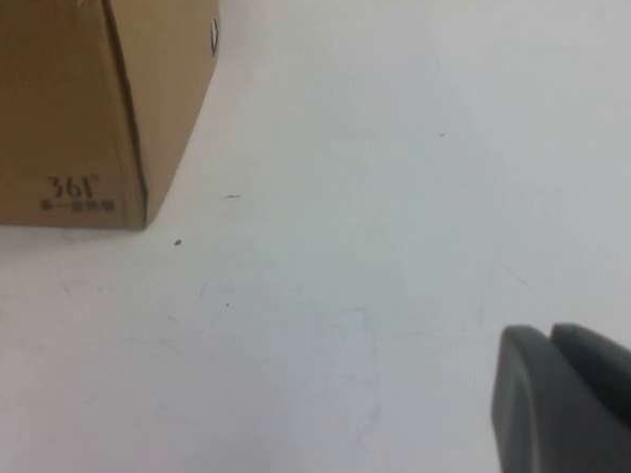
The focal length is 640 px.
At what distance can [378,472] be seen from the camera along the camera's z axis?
0.639 ft

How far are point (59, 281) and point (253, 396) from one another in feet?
0.32

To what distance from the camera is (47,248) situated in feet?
0.88

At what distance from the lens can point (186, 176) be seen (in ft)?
1.02

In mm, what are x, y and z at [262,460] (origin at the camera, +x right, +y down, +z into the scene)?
(-16, 69, 197)

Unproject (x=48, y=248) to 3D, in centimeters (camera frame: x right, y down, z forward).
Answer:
(-11.2, 0.5, 26.9)

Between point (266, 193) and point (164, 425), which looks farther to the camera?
point (266, 193)

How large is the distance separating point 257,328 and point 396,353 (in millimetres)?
51

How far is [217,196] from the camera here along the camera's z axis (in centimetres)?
30.0

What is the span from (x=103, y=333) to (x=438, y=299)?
126mm

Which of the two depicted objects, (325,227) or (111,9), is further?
(325,227)

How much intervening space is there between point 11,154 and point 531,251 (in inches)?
8.29

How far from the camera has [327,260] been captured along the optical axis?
267mm

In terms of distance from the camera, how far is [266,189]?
1.002 ft

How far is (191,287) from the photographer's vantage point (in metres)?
0.25

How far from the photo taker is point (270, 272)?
259mm

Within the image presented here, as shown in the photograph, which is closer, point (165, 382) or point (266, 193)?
point (165, 382)

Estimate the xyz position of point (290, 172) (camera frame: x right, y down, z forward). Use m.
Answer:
(-0.012, -0.032, 0.317)

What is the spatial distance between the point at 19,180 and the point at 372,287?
145 mm

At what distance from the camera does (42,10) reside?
203 millimetres
